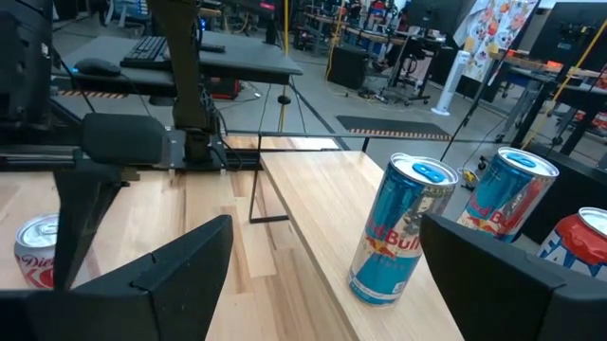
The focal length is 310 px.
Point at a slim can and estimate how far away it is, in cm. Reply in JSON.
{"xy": [420, 179], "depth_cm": 22.1}
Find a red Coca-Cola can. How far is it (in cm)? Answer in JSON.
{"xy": [574, 245], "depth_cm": 23.3}
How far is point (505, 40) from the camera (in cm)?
435.1
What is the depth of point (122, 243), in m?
0.475
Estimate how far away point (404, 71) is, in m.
4.873
